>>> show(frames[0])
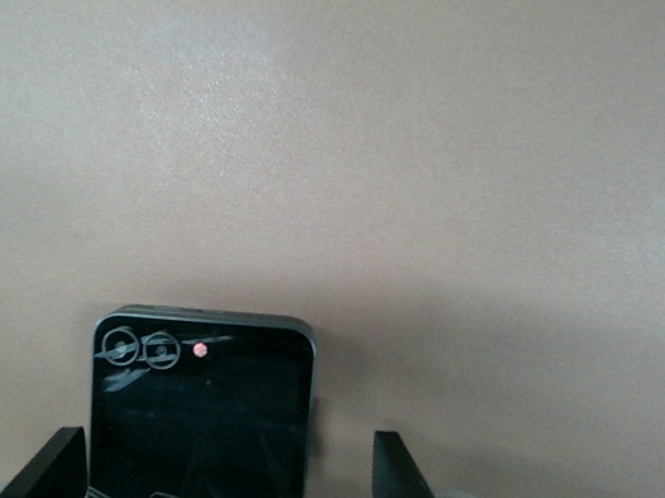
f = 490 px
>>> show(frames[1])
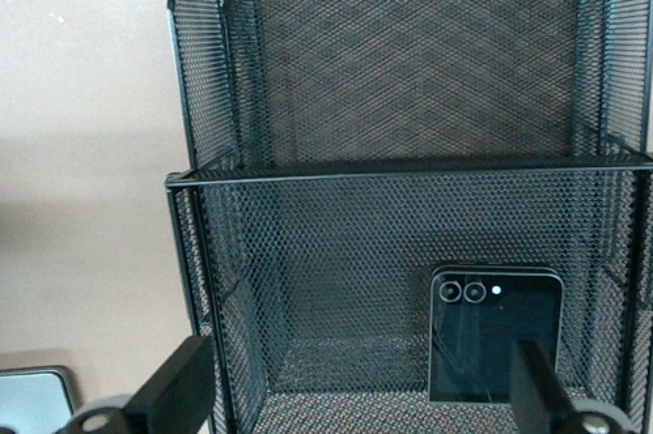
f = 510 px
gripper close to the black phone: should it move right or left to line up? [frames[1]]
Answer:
Right.
